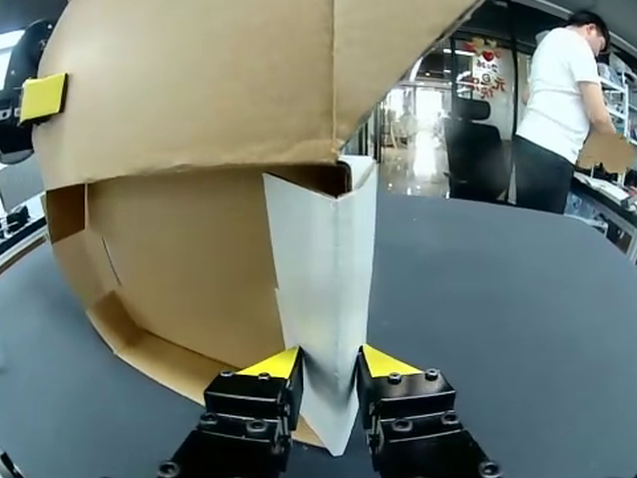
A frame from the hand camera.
In this image, which is closer: the point at (274, 375) or the point at (457, 168)?
The point at (274, 375) is closer to the camera.
Distance of the point at (274, 375) relative to the point at (307, 450)?
approx 2.9 inches
What's the depth of the point at (307, 450) in this frame?
4.6 inches.
Checking: how far is the point at (243, 290) from my camera right now?
I'd estimate 4.7 inches.
Quick one: depth of the point at (337, 452)?
The point at (337, 452) sits about 4.4 inches away.
